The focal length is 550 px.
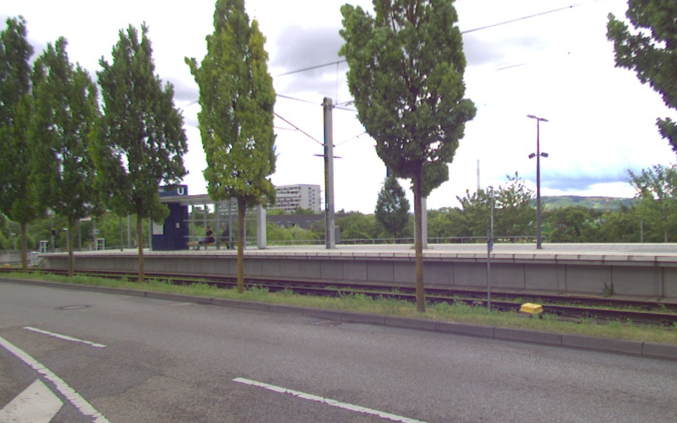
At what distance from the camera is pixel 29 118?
26.2 meters

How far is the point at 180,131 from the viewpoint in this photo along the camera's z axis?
18.7 m

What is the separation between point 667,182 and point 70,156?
27432 millimetres

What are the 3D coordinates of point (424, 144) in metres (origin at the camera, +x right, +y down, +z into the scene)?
(1.61, -1.20, 10.09)

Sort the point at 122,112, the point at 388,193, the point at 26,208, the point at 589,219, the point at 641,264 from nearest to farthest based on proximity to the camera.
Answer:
1. the point at 641,264
2. the point at 122,112
3. the point at 26,208
4. the point at 388,193
5. the point at 589,219

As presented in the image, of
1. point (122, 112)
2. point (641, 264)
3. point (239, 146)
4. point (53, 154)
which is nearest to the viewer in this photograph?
point (641, 264)

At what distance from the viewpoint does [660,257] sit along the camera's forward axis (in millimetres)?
11779

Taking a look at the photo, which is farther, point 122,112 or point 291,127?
point 291,127

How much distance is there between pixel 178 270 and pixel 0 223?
10.1 m

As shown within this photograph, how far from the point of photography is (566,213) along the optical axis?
132ft

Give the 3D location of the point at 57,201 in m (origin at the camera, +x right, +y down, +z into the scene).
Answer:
(-10.34, -0.32, 21.57)

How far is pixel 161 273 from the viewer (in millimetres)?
29597

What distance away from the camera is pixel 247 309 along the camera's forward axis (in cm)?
1152

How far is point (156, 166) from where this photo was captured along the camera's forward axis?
18.1 meters

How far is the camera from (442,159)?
33.5 ft

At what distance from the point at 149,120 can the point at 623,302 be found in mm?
14467

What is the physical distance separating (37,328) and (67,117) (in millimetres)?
14029

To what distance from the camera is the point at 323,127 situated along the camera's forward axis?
23.8 m

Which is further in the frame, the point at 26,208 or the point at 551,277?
the point at 26,208

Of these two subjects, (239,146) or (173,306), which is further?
(239,146)

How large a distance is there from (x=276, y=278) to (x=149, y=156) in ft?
23.6

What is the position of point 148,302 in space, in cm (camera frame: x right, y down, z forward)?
(-451, 214, 1359)

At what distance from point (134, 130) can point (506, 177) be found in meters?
21.0
